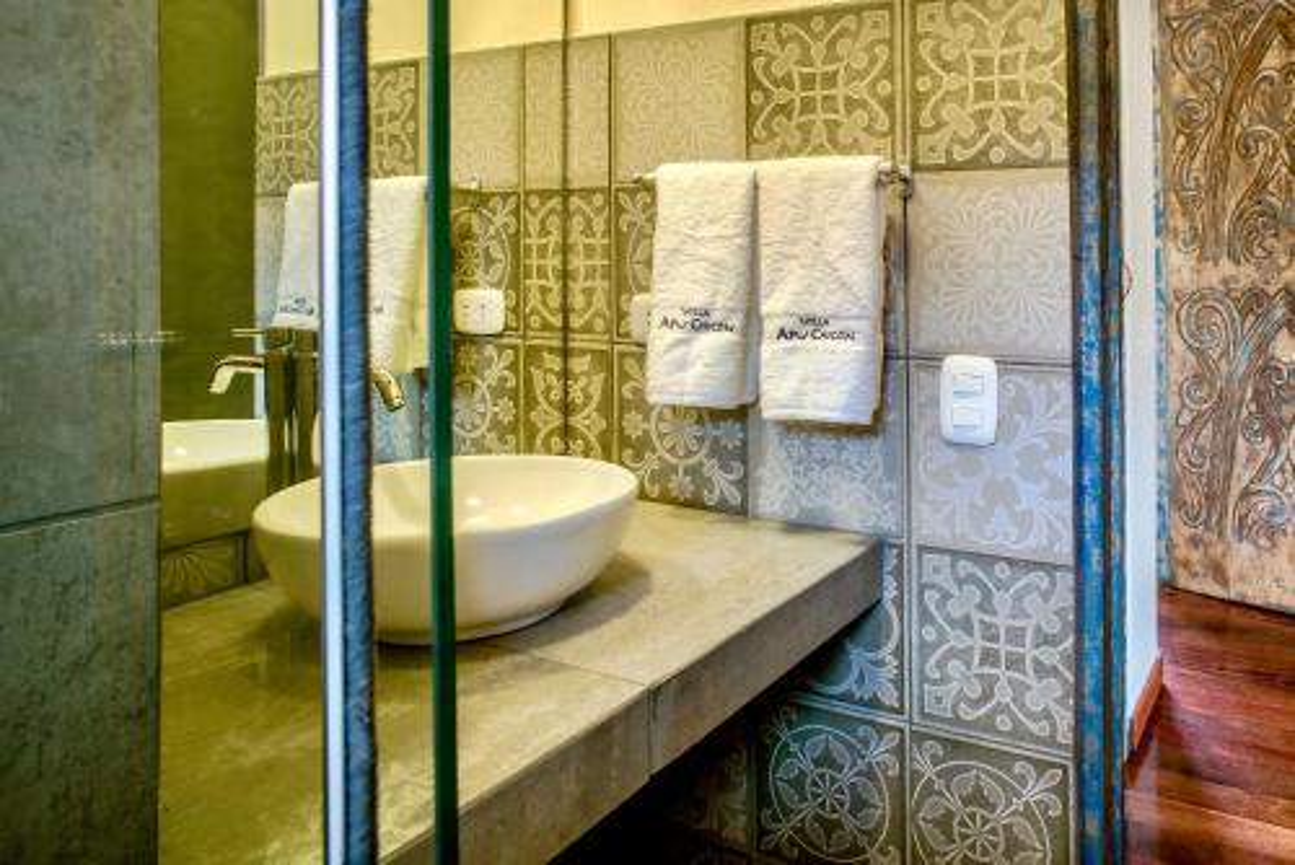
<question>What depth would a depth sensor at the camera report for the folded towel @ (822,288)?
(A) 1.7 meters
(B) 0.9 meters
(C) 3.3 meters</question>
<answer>(A) 1.7 meters</answer>
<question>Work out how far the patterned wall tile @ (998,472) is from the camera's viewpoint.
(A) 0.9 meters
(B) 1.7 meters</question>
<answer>(B) 1.7 meters</answer>
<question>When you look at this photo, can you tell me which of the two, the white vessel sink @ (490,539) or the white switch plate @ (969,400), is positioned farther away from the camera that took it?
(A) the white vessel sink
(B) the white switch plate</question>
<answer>(B) the white switch plate</answer>
